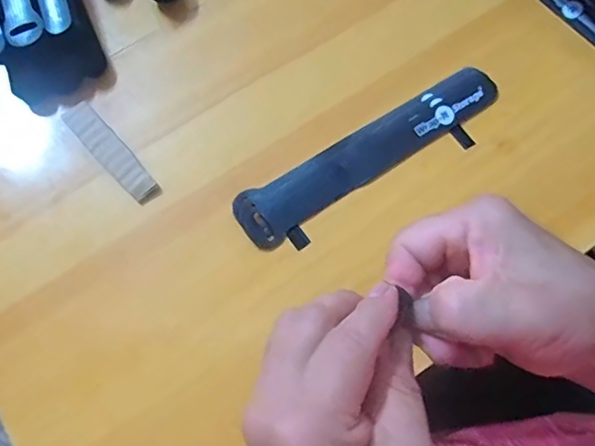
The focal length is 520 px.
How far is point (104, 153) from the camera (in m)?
0.357
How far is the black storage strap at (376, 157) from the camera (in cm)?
34.8
